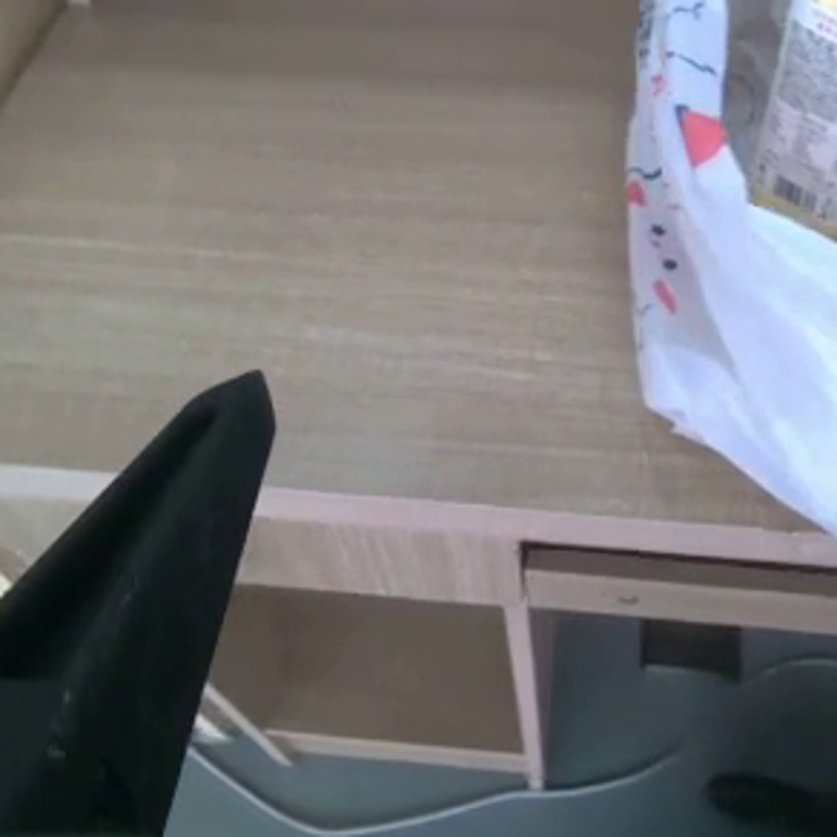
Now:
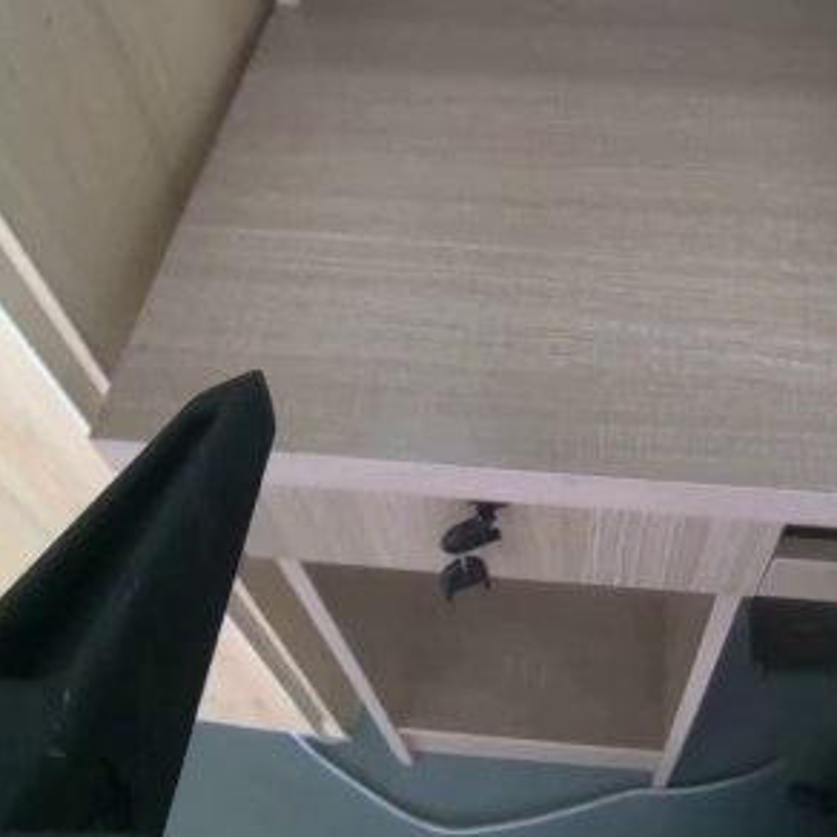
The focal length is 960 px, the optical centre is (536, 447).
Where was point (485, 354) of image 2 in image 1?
[204, 363]
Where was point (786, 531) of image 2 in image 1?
[525, 546]
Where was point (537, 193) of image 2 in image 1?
[291, 198]
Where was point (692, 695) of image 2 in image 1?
[527, 700]
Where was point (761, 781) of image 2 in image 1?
[640, 784]
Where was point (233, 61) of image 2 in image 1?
[14, 63]
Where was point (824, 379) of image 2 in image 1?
[542, 390]
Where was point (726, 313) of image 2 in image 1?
[456, 322]
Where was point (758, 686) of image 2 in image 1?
[644, 689]
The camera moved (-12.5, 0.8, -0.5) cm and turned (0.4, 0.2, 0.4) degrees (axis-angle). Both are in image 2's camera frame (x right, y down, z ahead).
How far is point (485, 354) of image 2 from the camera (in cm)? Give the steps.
Same point in image 1: (204, 363)
Lens distortion: small
With the camera's turn undone = (204, 363) rotated by (-0.4, -0.2, -0.4) degrees = (200, 372)
Shift in x = 200 − 485 = -285 px
Pixels from centre = 200 − 536 = -336 px
Depth = (focal length × move right − pixels from centre × move ahead) / shift = (960 × (-12.5) − (-336) × (-0.5)) / (-285) = (-12000 − 168) / (-285) = -12168 / (-285) = 42.7 cm
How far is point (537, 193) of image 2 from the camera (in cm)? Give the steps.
Same point in image 1: (291, 198)
Lens distortion: small
With the camera's turn undone = (291, 198) rotated by (-0.4, -0.2, -0.4) degrees = (286, 207)
Shift in x = 286 − 537 = -251 px
Pixels from centre = 286 − 536 = -250 px
Depth = (focal length × move right − pixels from centre × move ahead) / shift = (960 × (-12.5) − (-250) × (-0.5)) / (-251) = (-12000 − 125) / (-251) = -12125 / (-251) = 48.3 cm
